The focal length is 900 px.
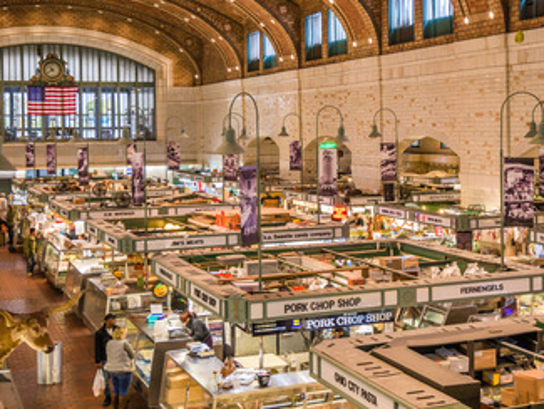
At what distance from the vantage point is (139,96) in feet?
155

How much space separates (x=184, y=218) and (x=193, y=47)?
28636 millimetres

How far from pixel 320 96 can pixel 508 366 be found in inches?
955

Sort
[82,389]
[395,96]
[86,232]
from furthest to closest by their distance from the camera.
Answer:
[395,96] > [86,232] > [82,389]

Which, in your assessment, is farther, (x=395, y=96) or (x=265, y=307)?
(x=395, y=96)

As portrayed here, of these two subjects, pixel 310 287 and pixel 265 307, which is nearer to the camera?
pixel 265 307

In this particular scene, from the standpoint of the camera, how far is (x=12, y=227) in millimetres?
32257

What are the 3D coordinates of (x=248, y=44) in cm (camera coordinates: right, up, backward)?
(-96, 687, -3904)

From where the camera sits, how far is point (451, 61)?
22708mm

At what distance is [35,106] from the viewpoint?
45758 millimetres

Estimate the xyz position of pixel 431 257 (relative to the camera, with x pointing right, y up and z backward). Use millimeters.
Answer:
(2118, -702, -11814)

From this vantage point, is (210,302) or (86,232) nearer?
(210,302)

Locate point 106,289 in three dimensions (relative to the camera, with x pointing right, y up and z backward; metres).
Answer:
(-3.13, -1.62, -17.69)

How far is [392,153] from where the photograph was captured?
1958cm

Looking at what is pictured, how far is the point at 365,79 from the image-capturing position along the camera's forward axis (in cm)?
2730

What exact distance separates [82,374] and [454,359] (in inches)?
392

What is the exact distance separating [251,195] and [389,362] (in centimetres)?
492

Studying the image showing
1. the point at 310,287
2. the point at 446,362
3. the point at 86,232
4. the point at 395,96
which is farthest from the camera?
the point at 395,96

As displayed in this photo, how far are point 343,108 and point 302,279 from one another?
60.6ft

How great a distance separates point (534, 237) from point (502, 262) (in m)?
3.55

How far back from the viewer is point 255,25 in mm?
37777

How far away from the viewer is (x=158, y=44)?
152 feet

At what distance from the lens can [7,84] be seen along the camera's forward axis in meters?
45.6
